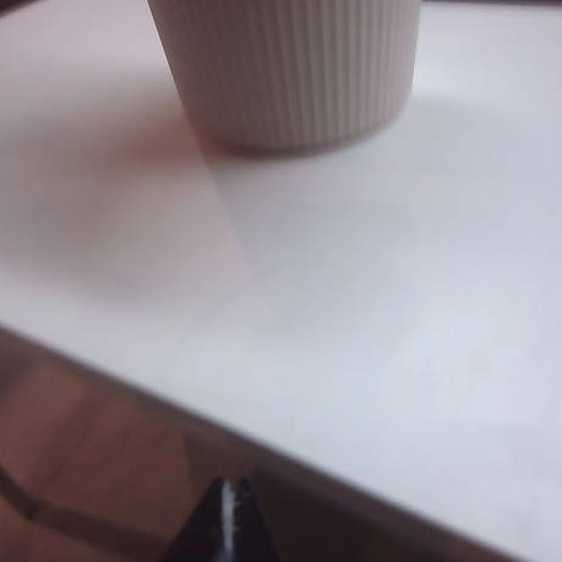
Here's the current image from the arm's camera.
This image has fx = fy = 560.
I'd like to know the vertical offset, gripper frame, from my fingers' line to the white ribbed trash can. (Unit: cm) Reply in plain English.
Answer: To bring the jaws onto the white ribbed trash can vertically in the wrist view, the gripper should travel 0.7 cm up.
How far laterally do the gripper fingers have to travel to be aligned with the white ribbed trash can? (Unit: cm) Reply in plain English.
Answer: To be in line with the white ribbed trash can, the fingertips should slide 0.6 cm to the right.
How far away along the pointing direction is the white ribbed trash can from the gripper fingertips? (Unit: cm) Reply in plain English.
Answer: The gripper's remaining advance to be level with the white ribbed trash can is 31.4 cm.
